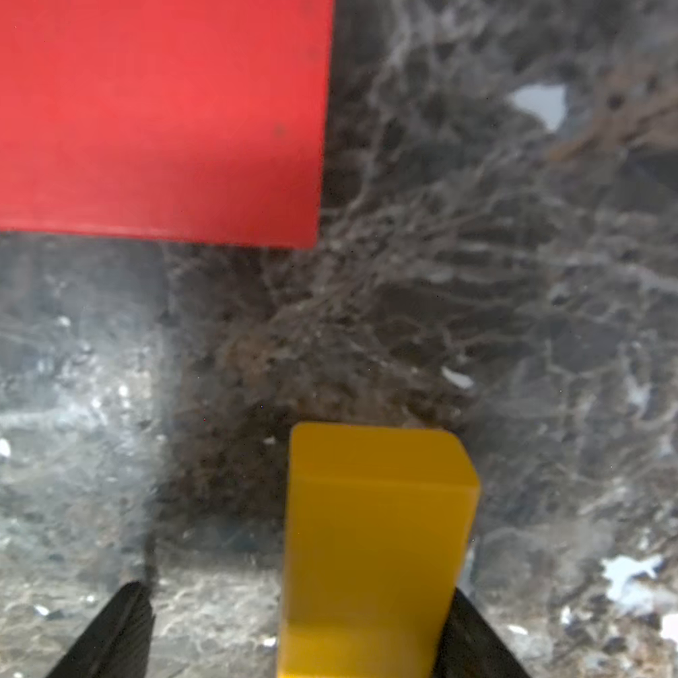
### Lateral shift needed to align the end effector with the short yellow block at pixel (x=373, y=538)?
1.3 cm to the right

